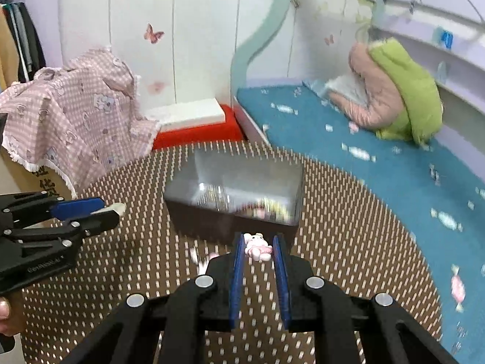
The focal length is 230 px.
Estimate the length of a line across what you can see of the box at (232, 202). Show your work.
Real size ≈ 11.2 cm
Edge pixels: (228, 243), (237, 153)
Apparent size = √((237 - 228)² + (243 - 153)²) = 90 px
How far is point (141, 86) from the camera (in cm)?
121.7
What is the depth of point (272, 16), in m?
1.173
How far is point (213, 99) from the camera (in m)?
1.436
